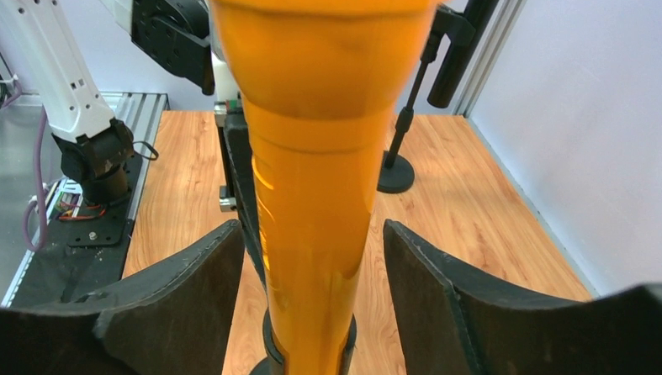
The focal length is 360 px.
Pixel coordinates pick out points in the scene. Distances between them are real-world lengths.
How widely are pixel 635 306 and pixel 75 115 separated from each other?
0.531 meters

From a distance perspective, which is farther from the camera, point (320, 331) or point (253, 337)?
point (253, 337)

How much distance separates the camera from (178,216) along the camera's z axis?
567 mm

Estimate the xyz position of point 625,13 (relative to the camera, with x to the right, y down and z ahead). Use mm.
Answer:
(446, -265, 560)

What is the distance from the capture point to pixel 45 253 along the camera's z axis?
482 millimetres

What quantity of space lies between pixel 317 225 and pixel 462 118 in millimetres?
893

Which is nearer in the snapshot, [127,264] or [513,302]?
[513,302]

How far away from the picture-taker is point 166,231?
544 millimetres

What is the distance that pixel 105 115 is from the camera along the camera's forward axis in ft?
1.513

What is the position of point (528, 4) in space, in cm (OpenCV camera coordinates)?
(40.1, -37.2, 74.2)

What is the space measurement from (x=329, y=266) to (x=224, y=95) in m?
0.115

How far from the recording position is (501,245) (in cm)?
62.8

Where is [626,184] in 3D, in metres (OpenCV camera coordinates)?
(0.447, -0.004, 0.559)

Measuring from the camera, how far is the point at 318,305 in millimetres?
115

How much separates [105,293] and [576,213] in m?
0.739

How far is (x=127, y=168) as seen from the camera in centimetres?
61.2

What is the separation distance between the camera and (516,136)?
782 mm

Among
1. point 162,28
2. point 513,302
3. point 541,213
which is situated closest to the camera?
point 513,302

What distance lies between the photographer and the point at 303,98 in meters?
0.068

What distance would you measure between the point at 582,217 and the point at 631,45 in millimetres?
274

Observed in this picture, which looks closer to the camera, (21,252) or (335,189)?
(335,189)

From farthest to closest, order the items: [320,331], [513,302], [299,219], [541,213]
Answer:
[541,213], [320,331], [299,219], [513,302]

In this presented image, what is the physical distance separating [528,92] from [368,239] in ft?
1.527
